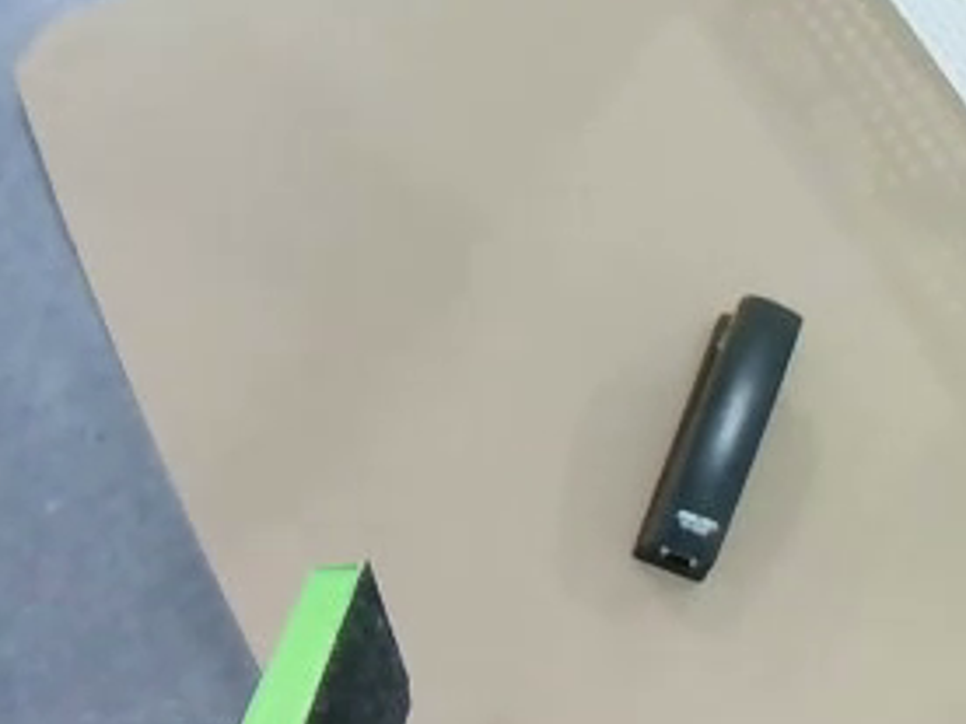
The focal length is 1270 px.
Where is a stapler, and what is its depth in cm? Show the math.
Location: (719, 438)
Endpoints: (668, 573), (768, 300)
Size in the image = sqrt((768 - 668)^2 + (573 - 300)^2) = 291 px
Physical size: about 12.0 cm
Distance = focal length * physical size / size in the image = 1270 * 12.0 / 291 = 52.4 cm
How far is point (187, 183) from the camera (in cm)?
55.9
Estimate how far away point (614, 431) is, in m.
0.546
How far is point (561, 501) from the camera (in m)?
0.529
